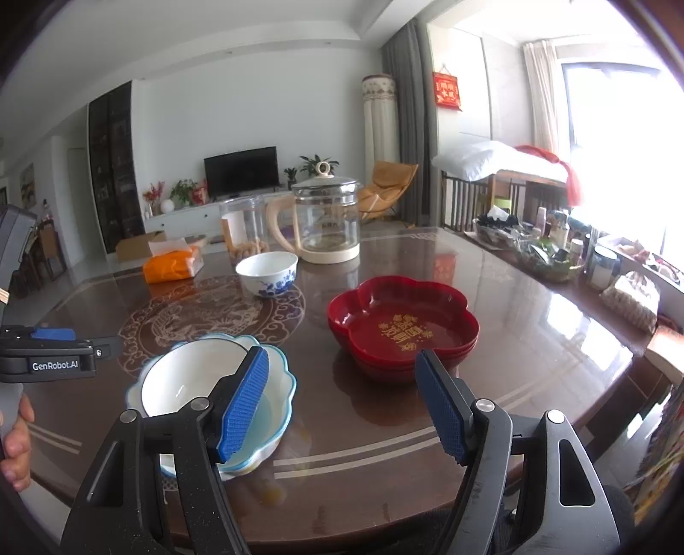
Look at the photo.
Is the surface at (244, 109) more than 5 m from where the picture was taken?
no
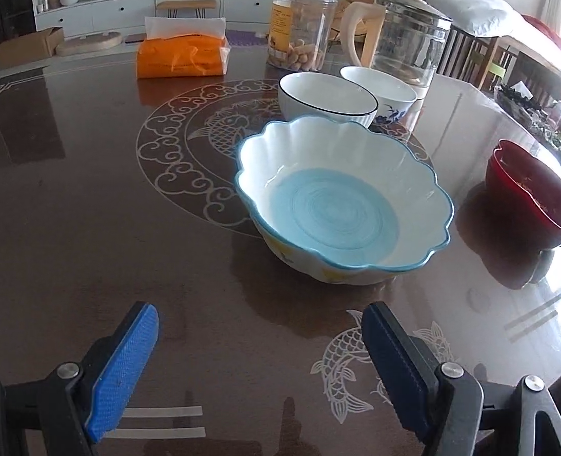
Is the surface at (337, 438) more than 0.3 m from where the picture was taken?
no
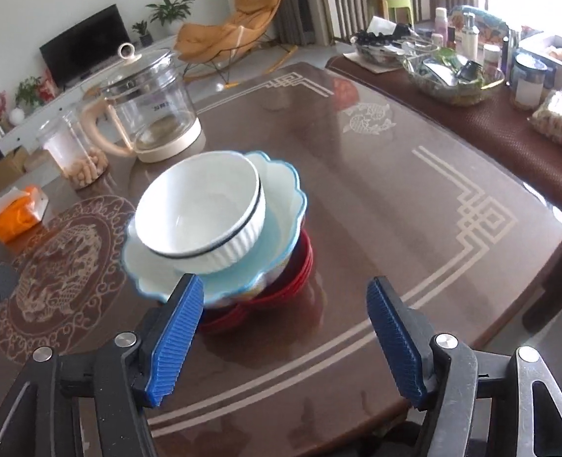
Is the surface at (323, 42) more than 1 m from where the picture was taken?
yes
